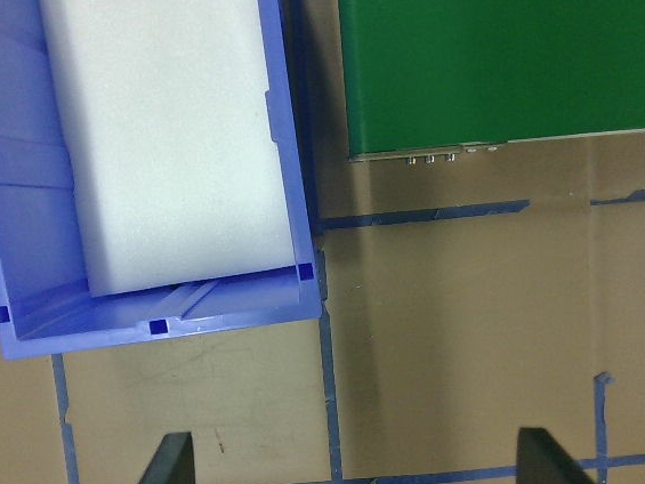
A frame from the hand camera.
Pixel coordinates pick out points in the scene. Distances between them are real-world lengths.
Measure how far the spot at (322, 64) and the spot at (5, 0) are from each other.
235 mm.
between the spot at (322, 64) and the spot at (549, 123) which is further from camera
The spot at (322, 64).
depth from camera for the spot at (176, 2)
407 mm.
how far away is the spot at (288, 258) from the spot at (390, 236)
95 mm.
